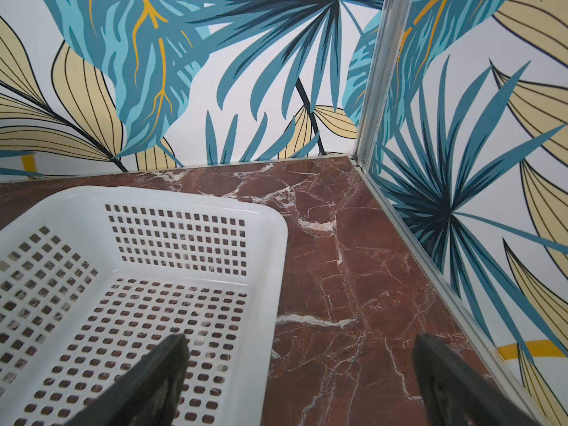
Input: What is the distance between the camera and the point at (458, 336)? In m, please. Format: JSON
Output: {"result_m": 0.273}
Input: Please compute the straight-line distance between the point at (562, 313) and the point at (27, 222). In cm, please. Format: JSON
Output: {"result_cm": 54.9}
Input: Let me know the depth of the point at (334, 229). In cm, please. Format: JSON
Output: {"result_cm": 39.2}
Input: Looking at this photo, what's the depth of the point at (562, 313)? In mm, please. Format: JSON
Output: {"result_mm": 229}
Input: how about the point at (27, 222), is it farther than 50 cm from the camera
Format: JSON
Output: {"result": false}
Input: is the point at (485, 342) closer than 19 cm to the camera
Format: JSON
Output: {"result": false}
